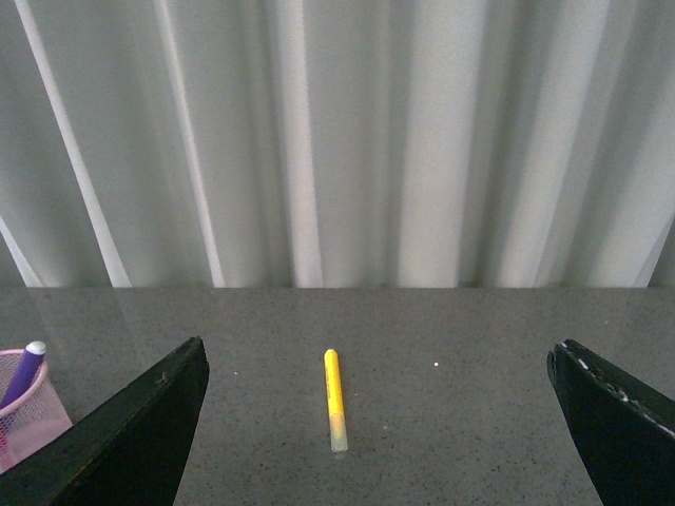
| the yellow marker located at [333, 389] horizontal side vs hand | left |
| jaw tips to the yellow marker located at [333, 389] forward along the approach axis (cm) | 24.6 |
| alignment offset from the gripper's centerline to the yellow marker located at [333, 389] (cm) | 1.4 left; 28.0 down |
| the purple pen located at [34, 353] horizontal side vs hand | left |
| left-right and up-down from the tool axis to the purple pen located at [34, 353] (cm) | 26.6 left; 17.7 down |
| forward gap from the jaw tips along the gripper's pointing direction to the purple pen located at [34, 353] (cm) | 18.8 |
